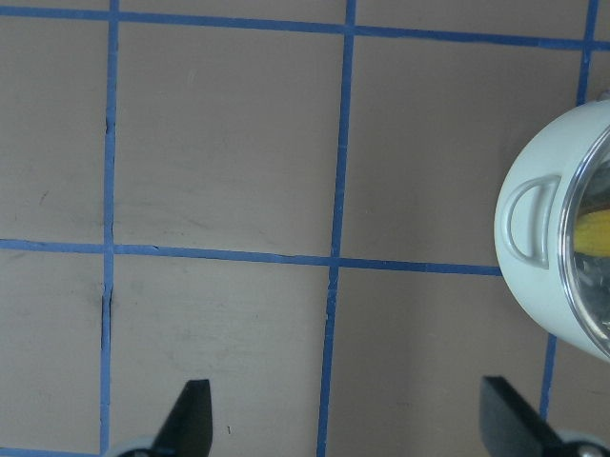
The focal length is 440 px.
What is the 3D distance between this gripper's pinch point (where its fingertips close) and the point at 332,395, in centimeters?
34.4

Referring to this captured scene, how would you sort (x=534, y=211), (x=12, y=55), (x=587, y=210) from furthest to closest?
(x=12, y=55) → (x=587, y=210) → (x=534, y=211)

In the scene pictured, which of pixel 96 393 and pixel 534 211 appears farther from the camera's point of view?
pixel 96 393

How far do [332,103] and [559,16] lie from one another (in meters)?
0.25

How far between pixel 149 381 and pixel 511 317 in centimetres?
39.8

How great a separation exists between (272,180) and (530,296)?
269 millimetres

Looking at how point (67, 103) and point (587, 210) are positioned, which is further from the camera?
point (67, 103)

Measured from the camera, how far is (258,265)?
0.47 meters

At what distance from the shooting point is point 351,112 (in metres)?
0.45

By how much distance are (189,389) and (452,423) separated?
1.404 ft

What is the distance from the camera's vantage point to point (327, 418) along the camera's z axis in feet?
1.58

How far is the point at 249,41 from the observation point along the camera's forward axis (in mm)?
448

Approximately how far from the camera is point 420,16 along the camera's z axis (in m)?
0.45

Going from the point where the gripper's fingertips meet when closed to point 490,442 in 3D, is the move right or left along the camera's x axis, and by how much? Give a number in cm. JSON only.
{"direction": "right", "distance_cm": 4.5}

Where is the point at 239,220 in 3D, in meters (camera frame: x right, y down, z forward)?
(-0.073, -0.008, 0.464)

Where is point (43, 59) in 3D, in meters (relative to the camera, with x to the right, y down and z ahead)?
(-0.272, -0.173, 0.450)

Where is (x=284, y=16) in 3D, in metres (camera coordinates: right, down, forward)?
(-0.025, -0.214, 0.445)

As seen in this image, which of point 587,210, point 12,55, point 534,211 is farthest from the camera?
point 12,55

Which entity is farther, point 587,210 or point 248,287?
point 248,287

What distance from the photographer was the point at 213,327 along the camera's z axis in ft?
1.56

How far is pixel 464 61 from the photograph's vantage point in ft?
1.47

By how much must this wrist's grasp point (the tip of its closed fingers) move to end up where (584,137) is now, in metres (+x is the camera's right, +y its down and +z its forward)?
(0.201, -0.128, 0.179)

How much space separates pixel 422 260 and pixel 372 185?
96 millimetres

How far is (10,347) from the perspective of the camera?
0.48 meters

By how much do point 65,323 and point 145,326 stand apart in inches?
3.42

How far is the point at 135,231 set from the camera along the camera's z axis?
1.529 ft

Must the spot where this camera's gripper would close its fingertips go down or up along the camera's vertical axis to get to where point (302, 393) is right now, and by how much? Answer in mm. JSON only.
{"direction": "down", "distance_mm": 123}
